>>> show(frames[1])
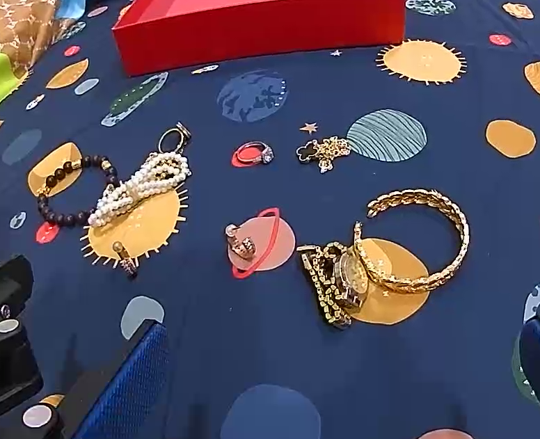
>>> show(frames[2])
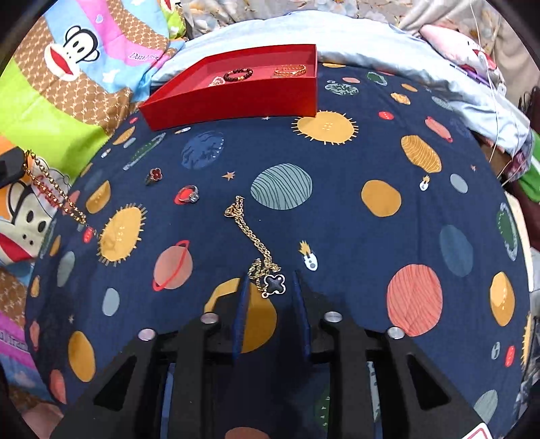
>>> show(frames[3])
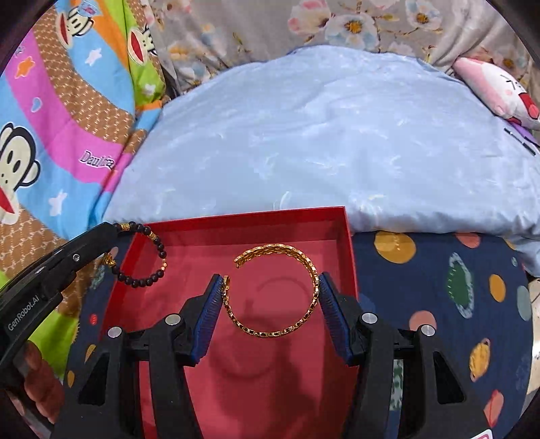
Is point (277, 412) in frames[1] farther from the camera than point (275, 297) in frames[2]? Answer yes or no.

yes

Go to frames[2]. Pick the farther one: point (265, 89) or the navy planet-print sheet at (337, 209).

point (265, 89)

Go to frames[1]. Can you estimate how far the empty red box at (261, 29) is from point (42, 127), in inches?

8.0in

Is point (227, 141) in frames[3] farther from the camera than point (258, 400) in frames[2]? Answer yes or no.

yes

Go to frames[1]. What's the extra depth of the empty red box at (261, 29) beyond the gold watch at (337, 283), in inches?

5.2in

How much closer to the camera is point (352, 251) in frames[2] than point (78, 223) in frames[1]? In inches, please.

4.8in

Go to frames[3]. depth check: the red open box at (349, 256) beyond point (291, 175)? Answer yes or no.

no

